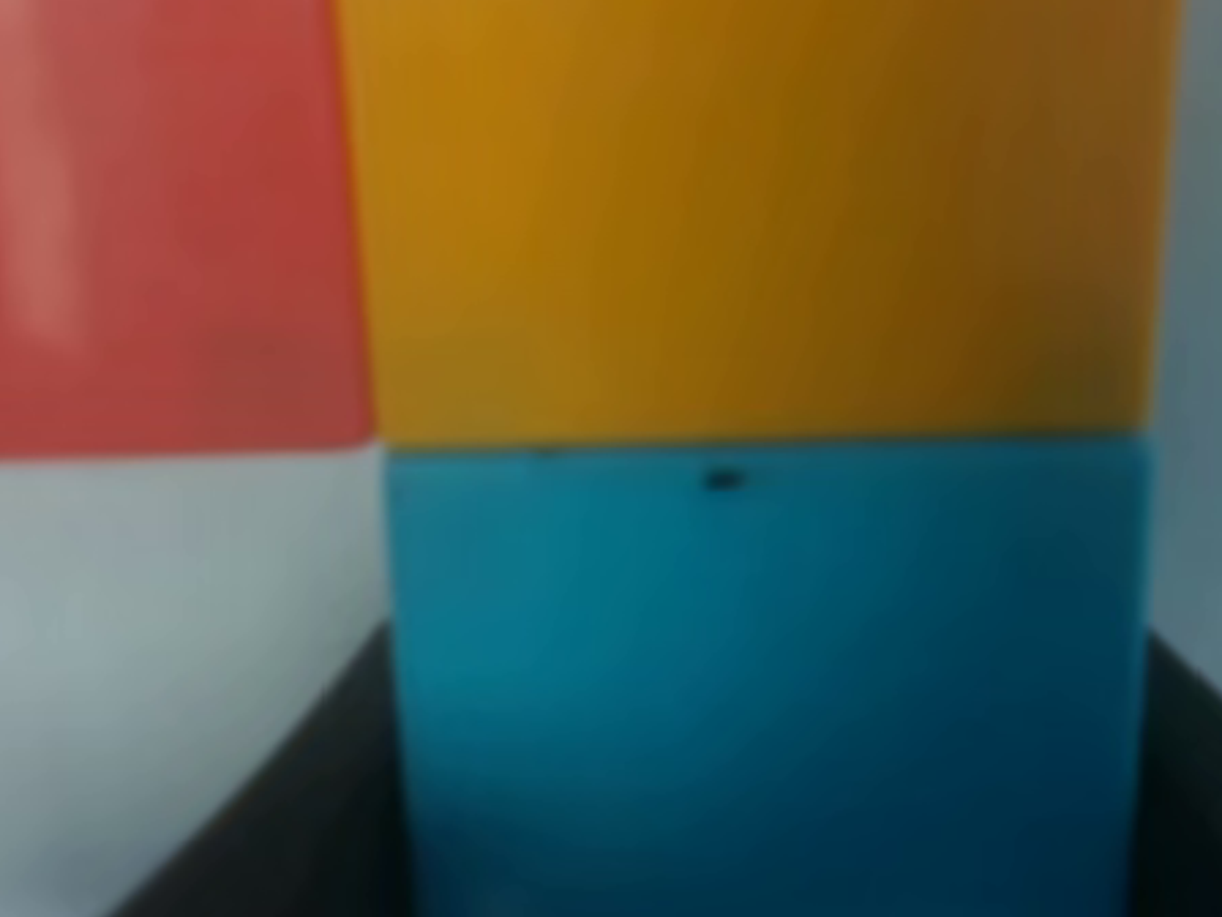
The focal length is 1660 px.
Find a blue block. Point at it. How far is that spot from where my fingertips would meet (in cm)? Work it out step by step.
Where the fingertips would meet: at (714, 689), depth ≈ 12.0 cm
Blue block: at (732, 683), depth ≈ 9.1 cm
Forward = object depth - fingertip depth = 9.1 - 12.0 = -2.9 cm
Right of the fingertips ≈ 0.0 cm
Down from the fingertips ≈ -0.7 cm
Total distance = √(forward² + right² + down²) = √((-2.9)² + 0.0² + (-0.7)²) = 3.0 cm
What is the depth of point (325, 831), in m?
0.09
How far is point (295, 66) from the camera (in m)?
0.11
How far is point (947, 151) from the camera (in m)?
0.08
